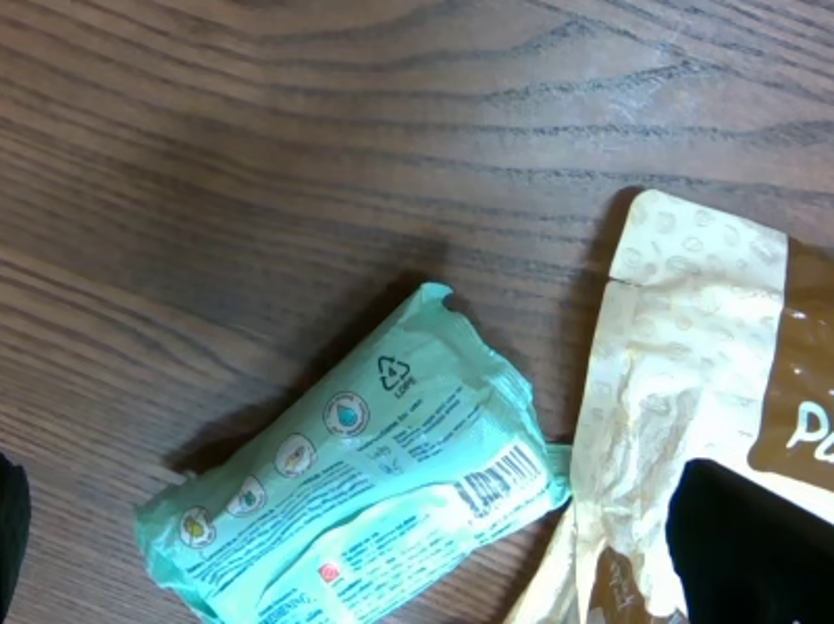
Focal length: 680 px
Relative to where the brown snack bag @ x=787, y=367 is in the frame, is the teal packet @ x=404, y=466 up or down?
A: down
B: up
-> A: down
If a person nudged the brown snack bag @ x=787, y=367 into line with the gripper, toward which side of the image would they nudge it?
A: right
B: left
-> B: left
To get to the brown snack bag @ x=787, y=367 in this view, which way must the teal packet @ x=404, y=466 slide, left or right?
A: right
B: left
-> A: right
